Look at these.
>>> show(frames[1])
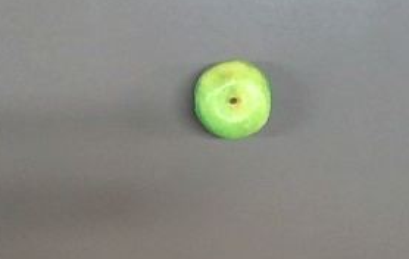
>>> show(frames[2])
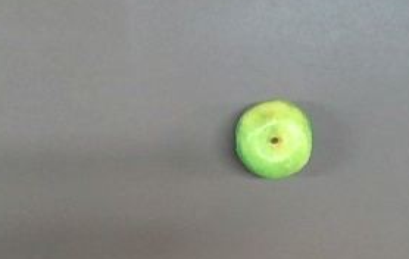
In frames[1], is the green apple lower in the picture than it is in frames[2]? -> no
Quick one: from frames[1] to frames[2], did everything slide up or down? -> down
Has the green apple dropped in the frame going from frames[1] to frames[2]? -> yes
